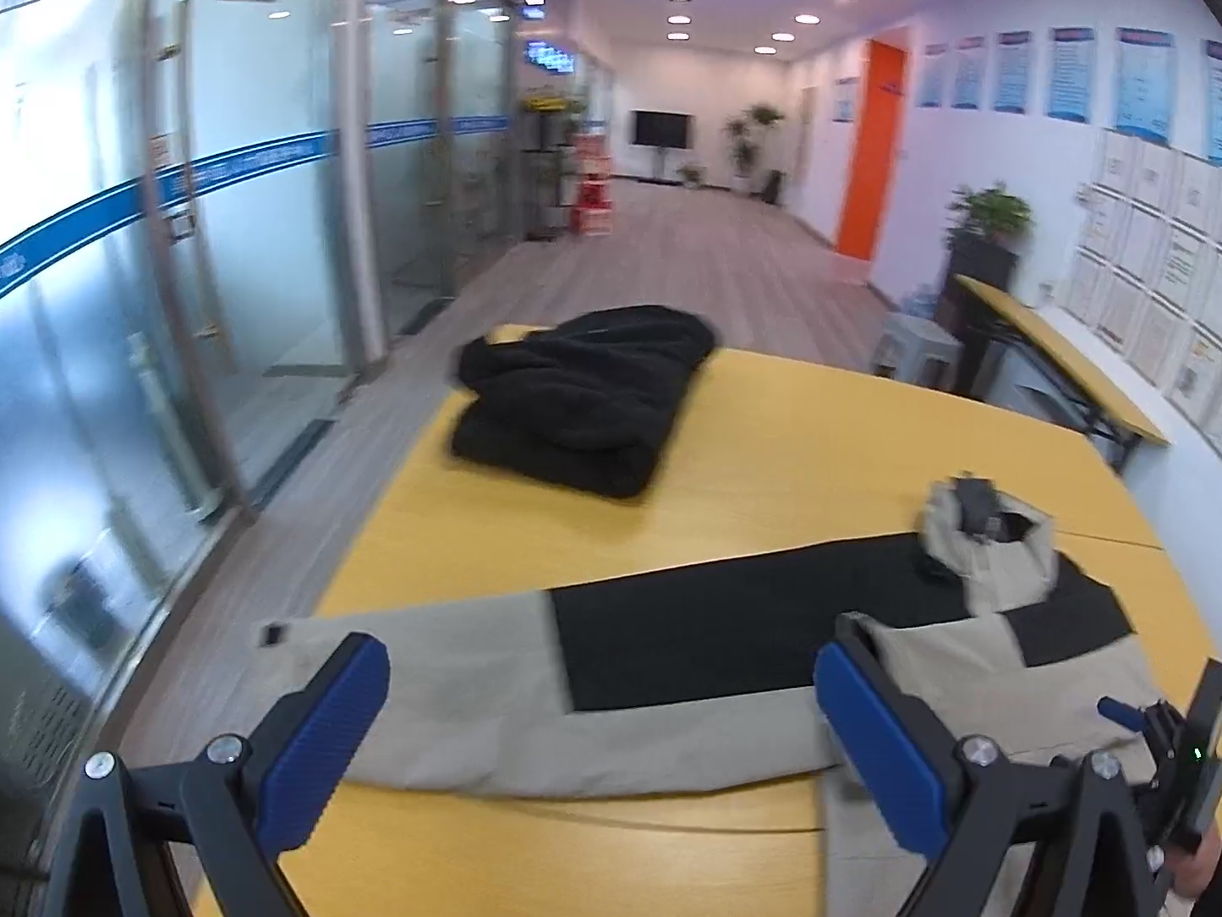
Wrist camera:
Operator: Someone sees this photo directly on a screen. Which half, right or left, should they look at to find the part of the grey garment @ 1004,573?
A: right B: left
Robot: A
Operator: If each half of the frame held a separate inventory, which half's inventory, right or left, would contain the grey garment @ 1004,573?
A: left B: right
Robot: B
